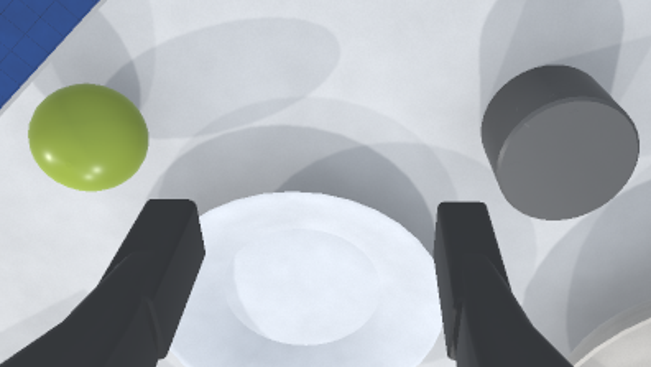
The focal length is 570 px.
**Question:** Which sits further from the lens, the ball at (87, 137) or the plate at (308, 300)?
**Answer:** That's the plate.

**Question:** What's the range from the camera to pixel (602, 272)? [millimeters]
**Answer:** 293 mm.

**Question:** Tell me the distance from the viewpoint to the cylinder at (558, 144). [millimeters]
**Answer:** Looks like 214 mm.

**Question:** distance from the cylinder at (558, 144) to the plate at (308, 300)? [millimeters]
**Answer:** About 156 mm apart.

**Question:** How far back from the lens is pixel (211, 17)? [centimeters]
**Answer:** 23.1 cm or so.

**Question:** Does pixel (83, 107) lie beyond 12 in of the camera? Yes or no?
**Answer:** no

